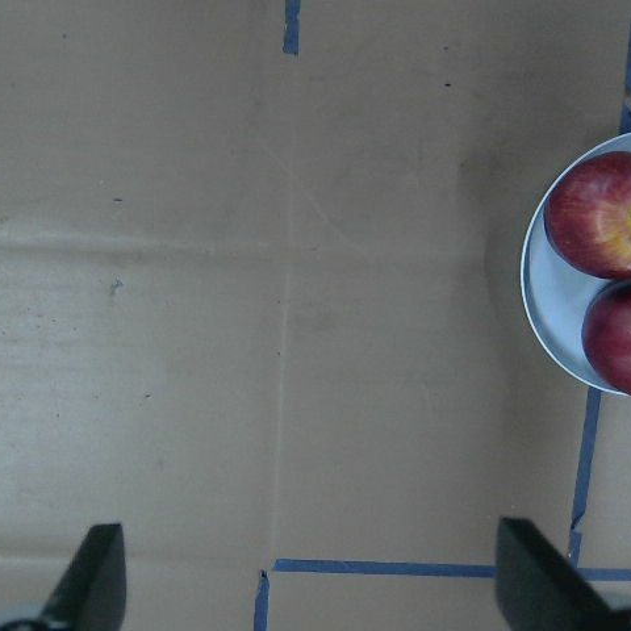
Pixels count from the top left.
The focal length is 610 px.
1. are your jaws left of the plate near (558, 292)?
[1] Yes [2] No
1
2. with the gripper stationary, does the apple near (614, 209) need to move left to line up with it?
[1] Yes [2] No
1
